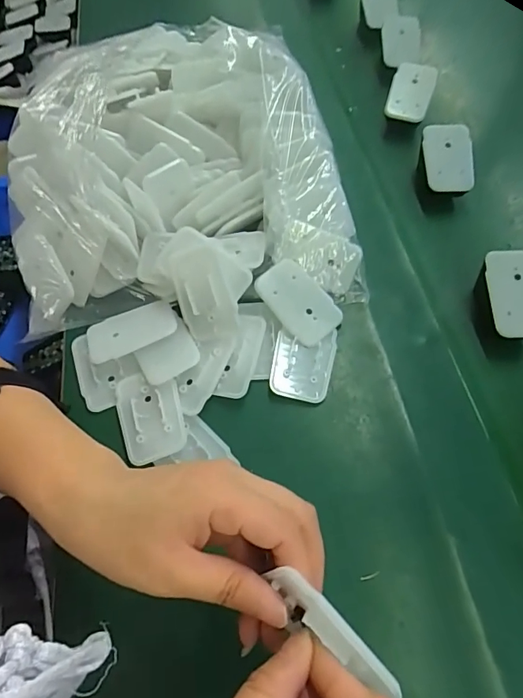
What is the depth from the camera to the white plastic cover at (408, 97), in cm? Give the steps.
Edges: (419, 64), (403, 121)
Actual span across the view ≈ 6.1 cm
Apparent span = √((419 − 403)² + (121 − 64)²) = 59 px
Focal length ≈ 450 px
Depth = focal length × actual span ÷ apparent span = 450 × 6.1 ÷ 59 = 46.5 cm
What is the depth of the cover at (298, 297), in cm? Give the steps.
Edges: (269, 268), (327, 335)
Actual span across the view ≈ 6.9 cm
Apparent span = √((327 − 269)² + (335 − 268)²) = 89 px
Depth = focal length × actual span ÷ apparent span = 450 × 6.9 ÷ 89 = 34.9 cm
